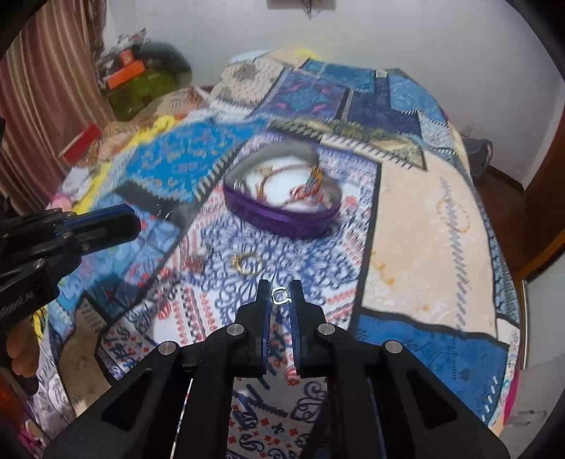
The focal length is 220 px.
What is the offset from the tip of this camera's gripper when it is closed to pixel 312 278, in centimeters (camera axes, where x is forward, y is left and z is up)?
(2.6, -2.6, 0.4)

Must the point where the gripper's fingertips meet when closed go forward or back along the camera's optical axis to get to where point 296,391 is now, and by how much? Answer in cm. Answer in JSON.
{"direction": "back", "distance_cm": 2.7}

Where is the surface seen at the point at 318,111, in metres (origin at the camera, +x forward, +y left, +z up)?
(0.429, -0.097, 0.273)

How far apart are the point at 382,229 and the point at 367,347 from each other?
143 mm

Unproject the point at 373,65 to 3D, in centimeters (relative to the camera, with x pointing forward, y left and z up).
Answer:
(93.6, -59.7, 102.7)

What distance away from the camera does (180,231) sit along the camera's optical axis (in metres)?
0.20

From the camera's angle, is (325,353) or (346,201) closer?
(325,353)

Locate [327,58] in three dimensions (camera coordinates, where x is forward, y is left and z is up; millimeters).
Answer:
(1005, -322, 1086)

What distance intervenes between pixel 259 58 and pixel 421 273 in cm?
71.4

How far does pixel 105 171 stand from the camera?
37.1cm

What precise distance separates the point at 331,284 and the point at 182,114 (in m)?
0.98

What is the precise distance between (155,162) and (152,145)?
6.5cm

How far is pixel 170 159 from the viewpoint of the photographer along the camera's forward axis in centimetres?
26.3

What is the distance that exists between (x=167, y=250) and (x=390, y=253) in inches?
7.98

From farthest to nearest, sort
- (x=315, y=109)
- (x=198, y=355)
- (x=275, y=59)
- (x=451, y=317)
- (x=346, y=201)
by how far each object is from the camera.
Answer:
(x=275, y=59) > (x=315, y=109) > (x=346, y=201) > (x=451, y=317) > (x=198, y=355)

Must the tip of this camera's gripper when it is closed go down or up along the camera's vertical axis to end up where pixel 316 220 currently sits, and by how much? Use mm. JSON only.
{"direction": "up", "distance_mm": 46}

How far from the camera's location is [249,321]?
0.278 feet

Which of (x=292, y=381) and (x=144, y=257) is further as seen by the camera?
(x=144, y=257)

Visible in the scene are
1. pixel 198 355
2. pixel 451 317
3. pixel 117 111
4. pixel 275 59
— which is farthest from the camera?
pixel 117 111

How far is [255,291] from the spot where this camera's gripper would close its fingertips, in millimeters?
27

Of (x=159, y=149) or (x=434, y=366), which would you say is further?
(x=159, y=149)

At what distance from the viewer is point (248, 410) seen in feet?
0.31

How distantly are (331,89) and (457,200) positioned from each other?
44.7cm

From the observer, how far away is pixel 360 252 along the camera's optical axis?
0.17 m

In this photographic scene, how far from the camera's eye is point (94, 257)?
17.8 centimetres

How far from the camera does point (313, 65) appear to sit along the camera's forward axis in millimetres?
581

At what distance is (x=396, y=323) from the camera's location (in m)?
0.13
